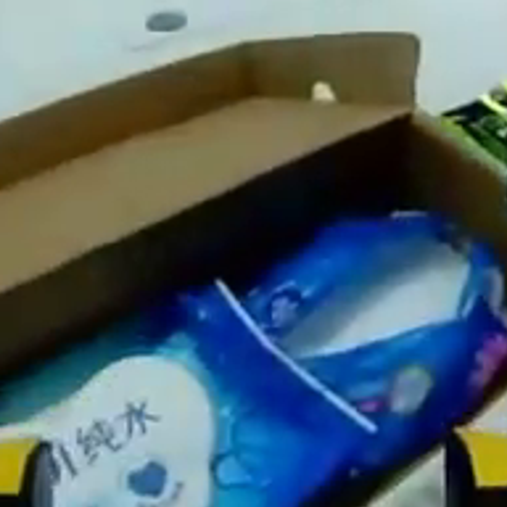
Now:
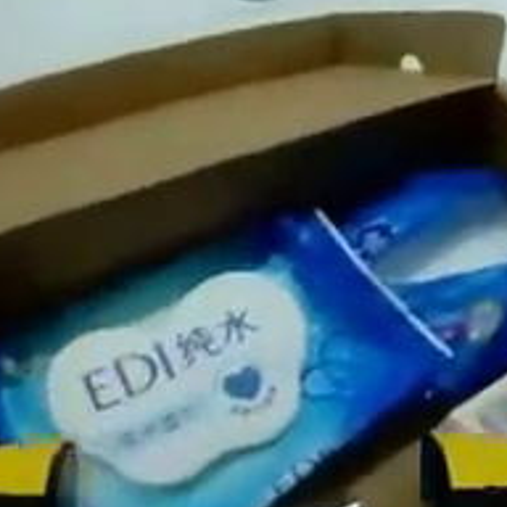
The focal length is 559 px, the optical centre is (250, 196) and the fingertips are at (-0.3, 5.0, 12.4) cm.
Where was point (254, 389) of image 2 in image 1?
[160, 485]
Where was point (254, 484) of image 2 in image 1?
out of view
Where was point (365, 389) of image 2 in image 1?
[282, 475]
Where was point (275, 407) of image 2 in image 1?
[184, 503]
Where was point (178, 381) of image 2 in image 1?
[81, 479]
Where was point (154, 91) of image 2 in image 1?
[57, 148]
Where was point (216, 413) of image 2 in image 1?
out of view
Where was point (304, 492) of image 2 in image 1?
out of view
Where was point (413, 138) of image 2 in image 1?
[325, 182]
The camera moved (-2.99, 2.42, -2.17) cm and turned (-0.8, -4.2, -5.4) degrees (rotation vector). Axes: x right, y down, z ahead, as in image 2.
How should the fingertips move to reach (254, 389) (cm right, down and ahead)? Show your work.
In image 1: (160, 485)
Lens distortion: too large to triangulate
Estimated depth: about 20.8 cm
Right of the camera: about 0.2 cm
Down from the camera: about 7.5 cm
From the fingertips = (right, down, depth) - fingertips = (0.2, 7.5, 20.8) - (-0.3, 5.0, 12.4) = (0.5, 2.5, 8.4) cm
Between the fingers? no
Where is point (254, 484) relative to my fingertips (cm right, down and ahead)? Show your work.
In image 1: out of view, so can't triangulate
Estimated depth: about 18.8 cm
Right of the camera: about 0.2 cm
Down from the camera: about 10.7 cm
From the fingertips = (right, down, depth) - fingertips = (0.2, 10.7, 18.8) - (-0.3, 5.0, 12.4) = (0.5, 5.7, 6.4) cm
Between the fingers? no
